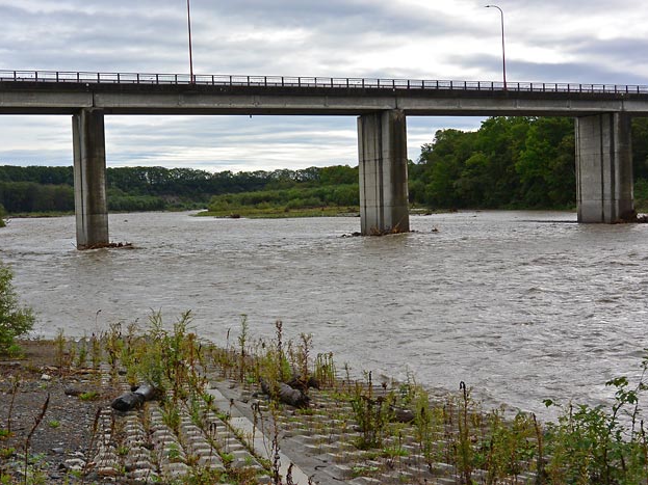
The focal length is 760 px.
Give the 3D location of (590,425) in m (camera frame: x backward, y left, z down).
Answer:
(-8.09, -2.80, 1.93)

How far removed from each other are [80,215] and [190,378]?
46.5m

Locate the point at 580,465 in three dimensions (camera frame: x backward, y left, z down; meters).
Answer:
(-7.52, -2.52, 2.19)

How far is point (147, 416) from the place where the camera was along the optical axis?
31.9 ft

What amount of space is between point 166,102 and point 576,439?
52935 millimetres

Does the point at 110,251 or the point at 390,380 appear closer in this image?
the point at 390,380

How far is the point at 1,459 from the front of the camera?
7.76 m

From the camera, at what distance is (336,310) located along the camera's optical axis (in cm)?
2379

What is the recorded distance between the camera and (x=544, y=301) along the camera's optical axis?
24.1 metres

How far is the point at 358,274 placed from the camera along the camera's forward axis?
114ft

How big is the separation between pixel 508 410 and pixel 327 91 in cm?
5275

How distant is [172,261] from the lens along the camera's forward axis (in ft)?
150

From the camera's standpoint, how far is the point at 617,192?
74.0 m

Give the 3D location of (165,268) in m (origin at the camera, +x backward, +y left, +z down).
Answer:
(-40.85, 8.49, 1.40)

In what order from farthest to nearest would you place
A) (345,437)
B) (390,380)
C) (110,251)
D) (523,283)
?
1. (110,251)
2. (523,283)
3. (390,380)
4. (345,437)

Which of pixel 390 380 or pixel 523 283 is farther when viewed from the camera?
pixel 523 283

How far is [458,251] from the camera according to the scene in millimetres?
46533

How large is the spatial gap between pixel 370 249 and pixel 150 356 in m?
38.9

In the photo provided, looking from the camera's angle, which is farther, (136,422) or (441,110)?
(441,110)

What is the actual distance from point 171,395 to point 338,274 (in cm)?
2400

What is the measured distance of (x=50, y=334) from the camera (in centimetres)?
1993

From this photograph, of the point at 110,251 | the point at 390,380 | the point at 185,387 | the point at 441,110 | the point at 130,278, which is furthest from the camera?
the point at 441,110

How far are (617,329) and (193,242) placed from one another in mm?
51500
